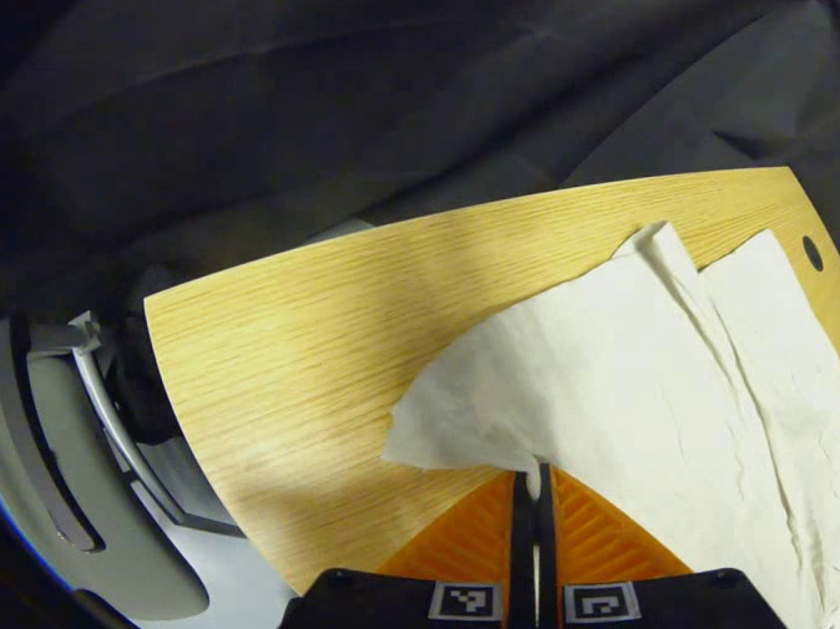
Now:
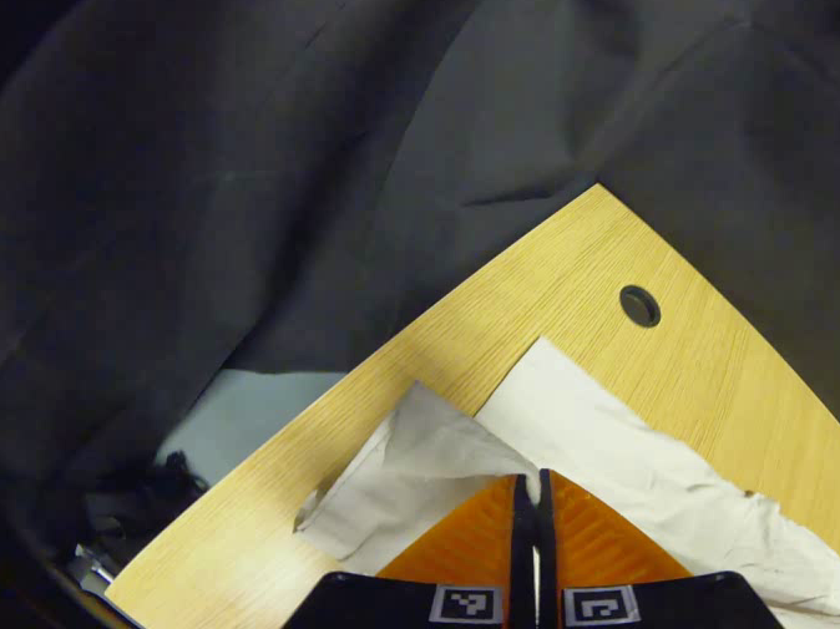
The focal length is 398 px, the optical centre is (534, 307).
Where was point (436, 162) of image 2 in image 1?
[706, 95]
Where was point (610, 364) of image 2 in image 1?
[799, 275]
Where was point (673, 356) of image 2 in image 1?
[829, 297]
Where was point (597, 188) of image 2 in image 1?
[787, 168]
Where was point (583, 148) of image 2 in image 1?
[806, 130]
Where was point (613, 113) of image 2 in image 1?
[830, 115]
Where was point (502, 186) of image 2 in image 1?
[743, 132]
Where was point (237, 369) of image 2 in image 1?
[374, 223]
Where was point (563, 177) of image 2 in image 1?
[779, 147]
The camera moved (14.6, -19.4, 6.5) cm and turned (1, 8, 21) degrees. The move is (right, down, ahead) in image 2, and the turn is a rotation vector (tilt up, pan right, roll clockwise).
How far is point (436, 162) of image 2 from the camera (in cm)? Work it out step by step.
In image 1: (706, 95)
Lens distortion: too large to triangulate
Depth by eye ≈ 39.4 cm
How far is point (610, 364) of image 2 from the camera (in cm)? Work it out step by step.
In image 1: (799, 275)
Lens distortion: too large to triangulate
Depth by eye ≈ 36.5 cm
